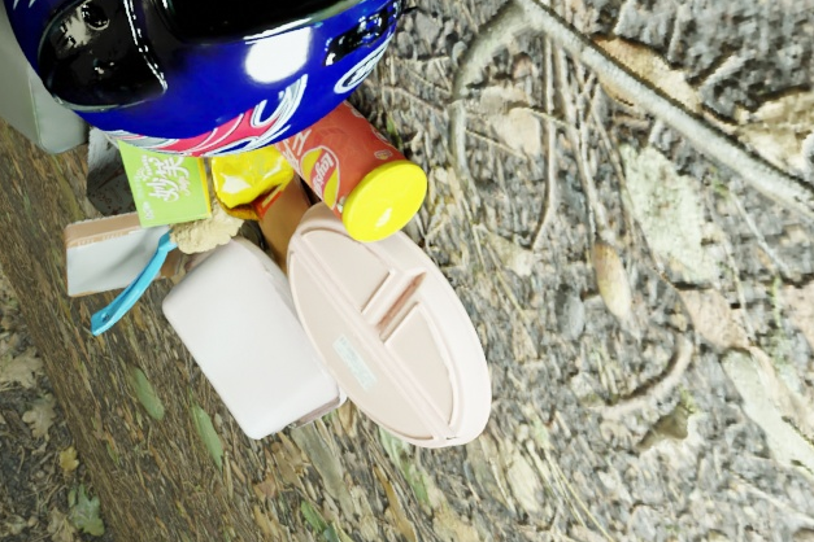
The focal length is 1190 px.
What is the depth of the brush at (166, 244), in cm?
120.6
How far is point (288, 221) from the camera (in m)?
1.081
